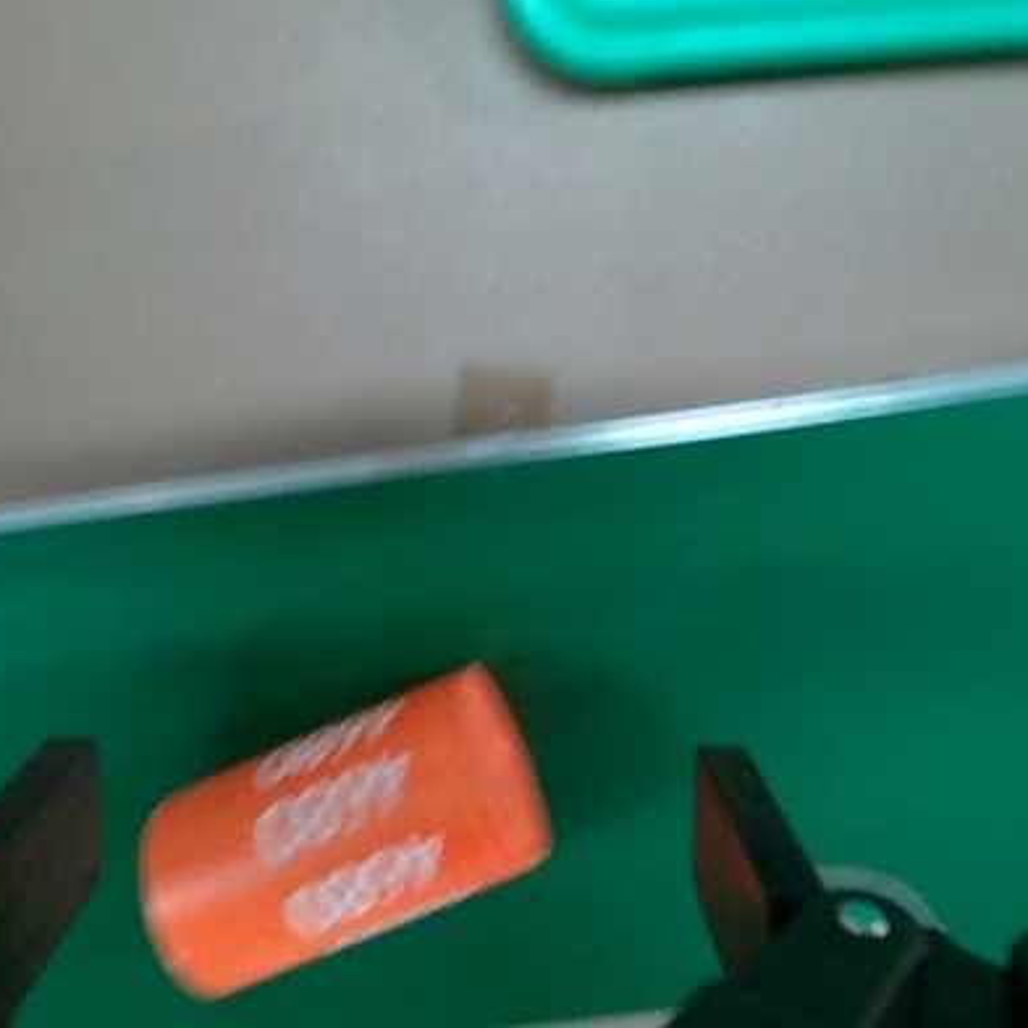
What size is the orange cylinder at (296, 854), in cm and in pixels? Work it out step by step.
True size ~ 8.4 cm
Edges: (145, 919), (530, 754)
Size in the image = sqrt((530 - 145)**2 + (919 - 754)**2) = 419 px
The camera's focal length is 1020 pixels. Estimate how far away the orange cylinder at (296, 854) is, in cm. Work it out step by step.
Distance from the camera = focal length * true size / size in the image = 1020 * 8.4 / 419 = 20.4 cm
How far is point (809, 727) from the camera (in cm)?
24.6
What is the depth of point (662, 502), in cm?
23.9
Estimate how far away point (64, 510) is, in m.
0.245
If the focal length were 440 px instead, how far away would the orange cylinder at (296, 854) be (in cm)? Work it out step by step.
Distance from the camera = focal length * true size / size in the image = 440 * 8.4 / 419 = 8.8 cm
